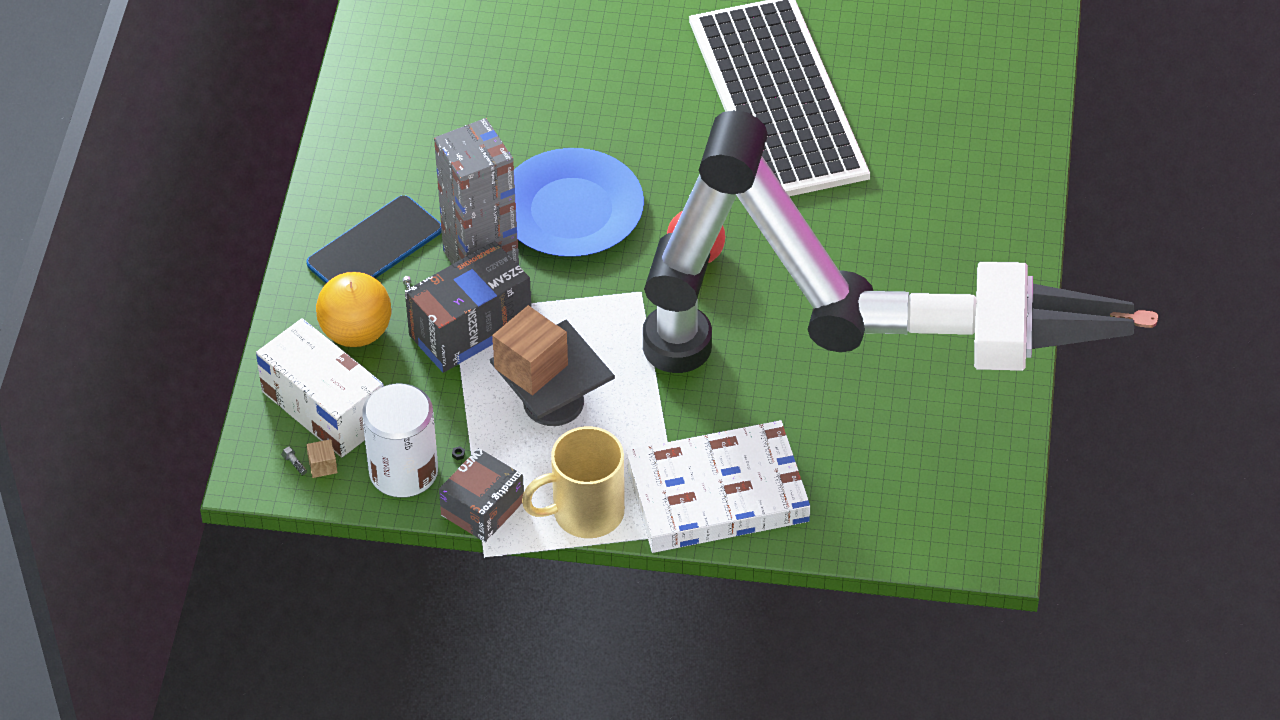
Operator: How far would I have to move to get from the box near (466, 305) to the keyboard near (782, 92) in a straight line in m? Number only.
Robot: 0.52
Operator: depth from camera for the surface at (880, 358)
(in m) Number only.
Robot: 3.61
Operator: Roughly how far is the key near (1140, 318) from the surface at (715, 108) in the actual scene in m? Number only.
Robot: 0.67
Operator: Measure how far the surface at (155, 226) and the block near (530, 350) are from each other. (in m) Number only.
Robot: 0.72
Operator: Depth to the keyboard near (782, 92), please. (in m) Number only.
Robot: 3.84
